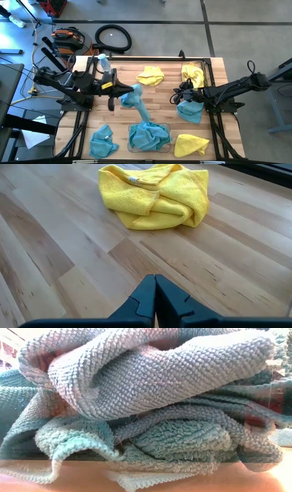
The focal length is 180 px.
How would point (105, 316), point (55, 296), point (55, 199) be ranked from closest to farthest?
point (105, 316) < point (55, 296) < point (55, 199)

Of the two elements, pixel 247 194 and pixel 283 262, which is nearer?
pixel 283 262

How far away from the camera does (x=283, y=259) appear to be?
0.221 m

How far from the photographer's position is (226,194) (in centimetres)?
29.9

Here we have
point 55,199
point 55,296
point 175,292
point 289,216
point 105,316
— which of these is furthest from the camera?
point 55,199

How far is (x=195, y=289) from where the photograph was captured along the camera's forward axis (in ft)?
0.688

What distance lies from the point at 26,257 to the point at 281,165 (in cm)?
43.9

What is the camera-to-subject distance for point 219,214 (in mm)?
275

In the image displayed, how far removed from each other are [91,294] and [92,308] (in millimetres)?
18

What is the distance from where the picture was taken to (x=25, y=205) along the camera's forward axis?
0.342 metres

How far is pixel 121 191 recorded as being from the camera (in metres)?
0.300

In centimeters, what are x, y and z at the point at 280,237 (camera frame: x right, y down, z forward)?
(17.8, -1.0, 23.9)

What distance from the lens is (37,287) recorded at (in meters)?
0.232

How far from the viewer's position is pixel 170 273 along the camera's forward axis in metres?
0.225

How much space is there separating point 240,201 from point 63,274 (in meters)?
0.291

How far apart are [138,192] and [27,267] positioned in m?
0.205

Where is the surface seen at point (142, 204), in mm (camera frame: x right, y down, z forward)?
(-5, -60, 263)

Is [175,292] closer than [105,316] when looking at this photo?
Yes

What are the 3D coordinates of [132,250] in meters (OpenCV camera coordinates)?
(-0.019, 0.006, 0.253)

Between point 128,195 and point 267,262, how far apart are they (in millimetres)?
213

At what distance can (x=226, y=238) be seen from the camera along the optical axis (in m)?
0.247

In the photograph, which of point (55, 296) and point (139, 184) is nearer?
point (55, 296)

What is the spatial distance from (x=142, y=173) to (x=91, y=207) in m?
0.111
